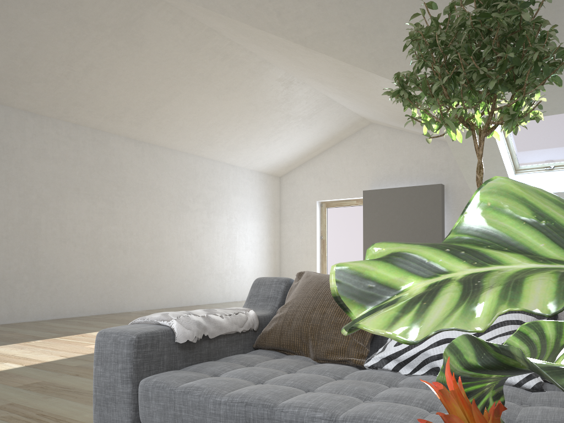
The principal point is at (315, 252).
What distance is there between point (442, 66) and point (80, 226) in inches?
250

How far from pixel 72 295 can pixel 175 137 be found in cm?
305

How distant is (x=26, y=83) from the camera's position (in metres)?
5.97

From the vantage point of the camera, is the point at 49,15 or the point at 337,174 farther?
the point at 337,174

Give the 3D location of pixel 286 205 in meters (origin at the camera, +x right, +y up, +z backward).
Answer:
(-0.68, 1.07, -11.23)

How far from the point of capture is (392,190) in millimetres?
9541

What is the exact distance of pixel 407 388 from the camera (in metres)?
1.33

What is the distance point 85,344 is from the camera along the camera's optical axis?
15.0 feet

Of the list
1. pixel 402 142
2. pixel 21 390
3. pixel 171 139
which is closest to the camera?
pixel 21 390

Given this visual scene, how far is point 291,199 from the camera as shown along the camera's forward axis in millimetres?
11170

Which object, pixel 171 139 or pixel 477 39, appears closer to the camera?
pixel 477 39

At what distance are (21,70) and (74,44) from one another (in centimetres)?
74

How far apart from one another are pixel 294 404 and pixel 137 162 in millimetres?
7539

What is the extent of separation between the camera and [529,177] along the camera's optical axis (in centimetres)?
740

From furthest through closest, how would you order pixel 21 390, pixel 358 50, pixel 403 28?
pixel 358 50 → pixel 403 28 → pixel 21 390

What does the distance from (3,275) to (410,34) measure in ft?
20.0

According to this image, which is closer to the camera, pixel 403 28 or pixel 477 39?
pixel 477 39

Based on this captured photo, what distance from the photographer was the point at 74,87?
20.7 ft

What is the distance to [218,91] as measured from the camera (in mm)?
7390

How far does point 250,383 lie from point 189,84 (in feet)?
21.1

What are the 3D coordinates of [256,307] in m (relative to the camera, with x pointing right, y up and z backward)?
(-0.26, -0.25, -2.18)

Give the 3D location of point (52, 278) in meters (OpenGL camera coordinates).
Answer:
(-3.61, -0.37, -6.69)

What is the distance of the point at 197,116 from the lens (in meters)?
7.84
